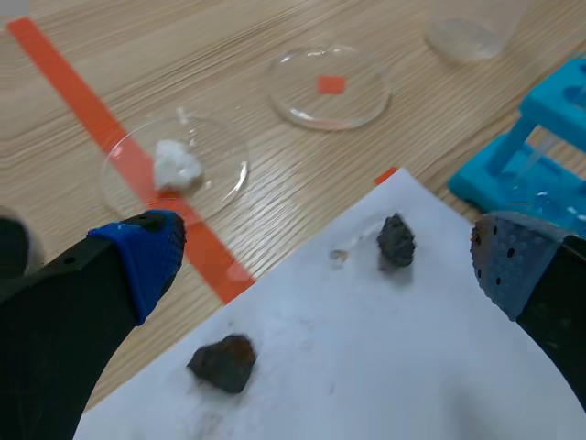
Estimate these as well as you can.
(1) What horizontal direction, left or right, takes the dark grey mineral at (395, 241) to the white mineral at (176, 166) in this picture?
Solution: Left.
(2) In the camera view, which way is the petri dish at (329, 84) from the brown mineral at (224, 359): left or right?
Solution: Right.
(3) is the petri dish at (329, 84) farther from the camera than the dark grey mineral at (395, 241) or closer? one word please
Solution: Farther.
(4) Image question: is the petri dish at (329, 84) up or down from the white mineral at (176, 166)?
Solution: Up.
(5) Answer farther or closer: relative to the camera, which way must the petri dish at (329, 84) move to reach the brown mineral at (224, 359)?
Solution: Closer.
